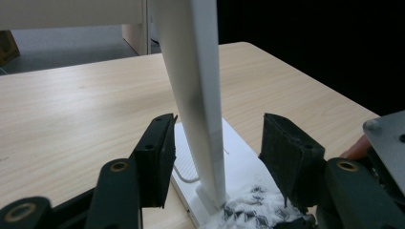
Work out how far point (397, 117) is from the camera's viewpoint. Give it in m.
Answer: 0.109 m
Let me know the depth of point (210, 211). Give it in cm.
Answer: 21.1 cm
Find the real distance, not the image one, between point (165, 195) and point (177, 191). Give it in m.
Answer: 0.172 m
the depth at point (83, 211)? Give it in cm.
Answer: 6.4 cm
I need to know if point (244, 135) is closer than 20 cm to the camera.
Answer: no
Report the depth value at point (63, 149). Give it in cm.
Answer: 26.5 cm
